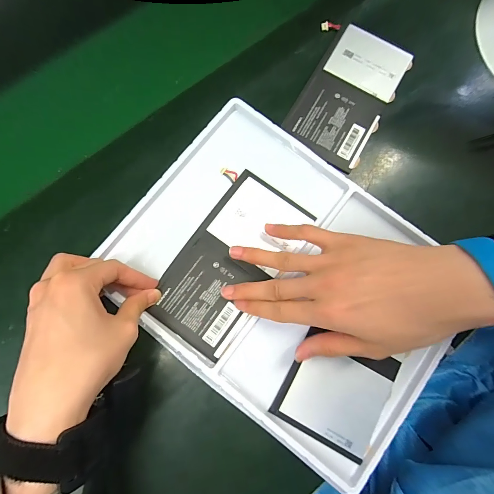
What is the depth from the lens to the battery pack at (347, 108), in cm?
33.0
